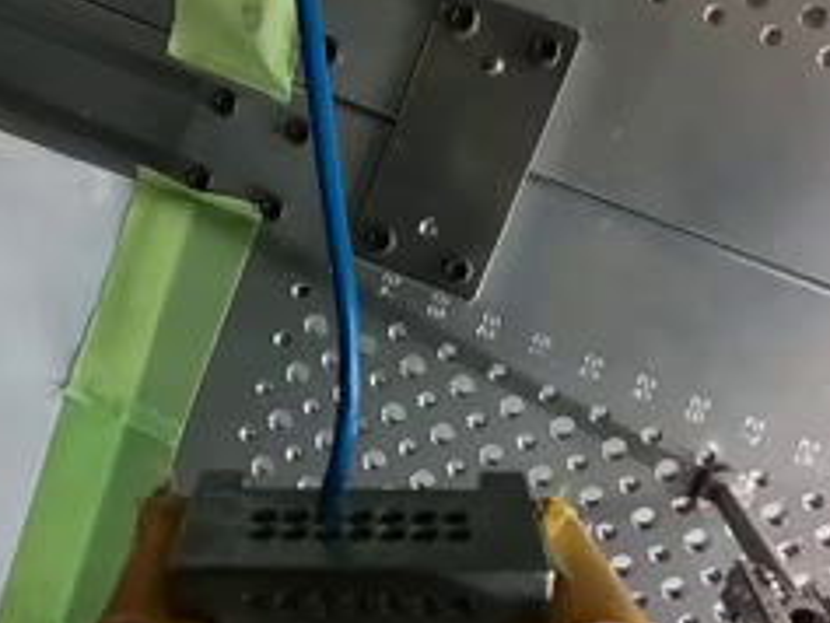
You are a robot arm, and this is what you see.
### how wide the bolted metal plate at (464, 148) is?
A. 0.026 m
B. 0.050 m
B

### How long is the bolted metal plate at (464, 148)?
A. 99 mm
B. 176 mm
A

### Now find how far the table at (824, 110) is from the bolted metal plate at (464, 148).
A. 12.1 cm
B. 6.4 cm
A

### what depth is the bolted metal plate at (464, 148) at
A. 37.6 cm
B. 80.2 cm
A

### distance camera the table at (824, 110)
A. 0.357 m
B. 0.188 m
A

